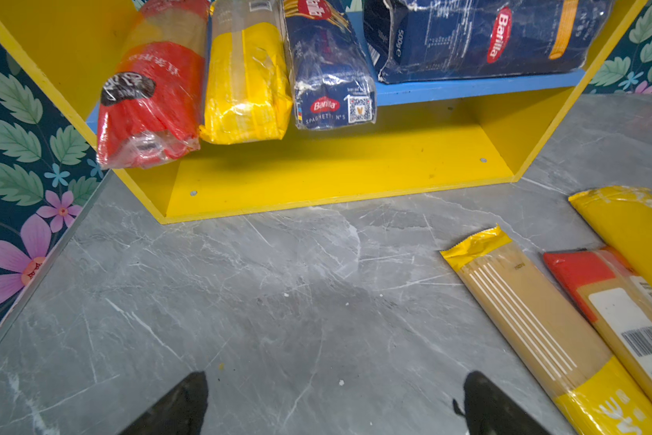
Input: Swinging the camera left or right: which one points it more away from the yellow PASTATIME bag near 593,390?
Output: left
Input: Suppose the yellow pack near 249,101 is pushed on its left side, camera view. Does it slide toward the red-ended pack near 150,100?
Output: no
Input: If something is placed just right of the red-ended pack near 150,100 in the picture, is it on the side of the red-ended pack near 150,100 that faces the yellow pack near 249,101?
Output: yes
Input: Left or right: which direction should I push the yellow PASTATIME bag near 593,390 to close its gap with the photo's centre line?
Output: left
